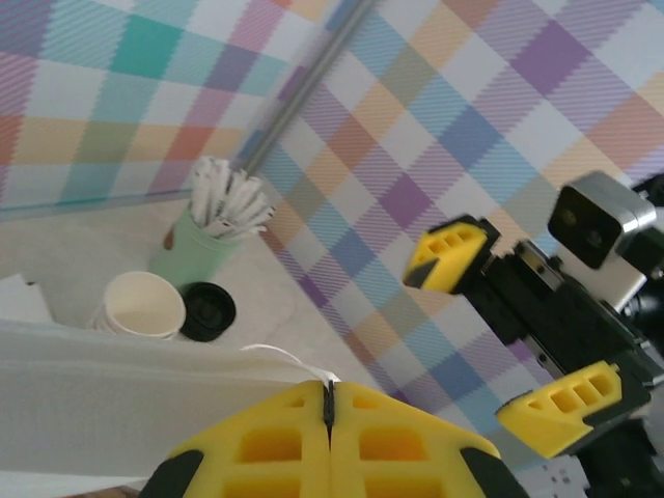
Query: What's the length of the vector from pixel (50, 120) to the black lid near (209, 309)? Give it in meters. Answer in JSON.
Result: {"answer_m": 0.357}
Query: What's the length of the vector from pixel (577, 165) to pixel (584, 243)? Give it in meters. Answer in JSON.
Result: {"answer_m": 0.561}
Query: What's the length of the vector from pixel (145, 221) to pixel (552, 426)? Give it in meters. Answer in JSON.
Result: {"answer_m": 0.748}
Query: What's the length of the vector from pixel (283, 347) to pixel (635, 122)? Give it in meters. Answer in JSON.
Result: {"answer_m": 0.709}
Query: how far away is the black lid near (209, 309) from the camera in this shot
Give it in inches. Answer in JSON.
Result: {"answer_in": 26.8}
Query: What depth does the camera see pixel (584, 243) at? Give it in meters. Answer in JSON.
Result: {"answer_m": 0.229}
